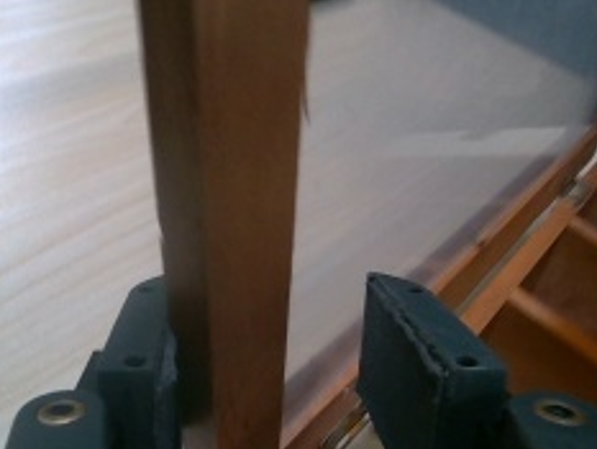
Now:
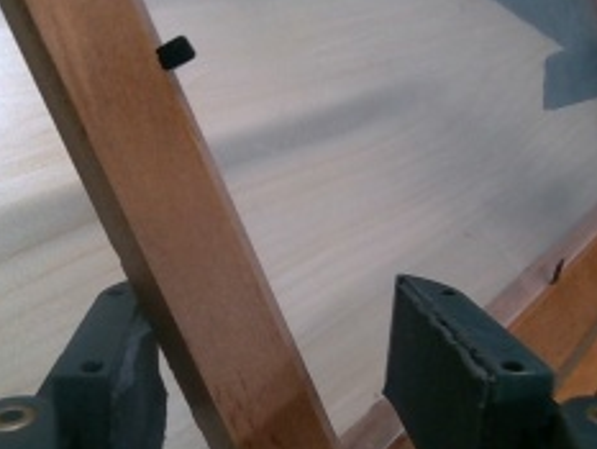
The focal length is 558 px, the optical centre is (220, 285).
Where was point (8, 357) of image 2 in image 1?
out of view
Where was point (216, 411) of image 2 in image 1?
moved
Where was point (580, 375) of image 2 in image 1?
hidden
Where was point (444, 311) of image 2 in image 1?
on the gripper
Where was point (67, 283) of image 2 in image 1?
[17, 311]
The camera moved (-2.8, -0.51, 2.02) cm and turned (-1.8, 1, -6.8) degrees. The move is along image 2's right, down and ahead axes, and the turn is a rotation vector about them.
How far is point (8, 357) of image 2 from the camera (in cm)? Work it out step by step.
In image 1: out of view, so can't triangulate
Estimated depth ≈ 15.7 cm
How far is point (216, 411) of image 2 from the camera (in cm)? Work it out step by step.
In image 1: it moved, so can't triangulate
Estimated depth ≈ 8.1 cm
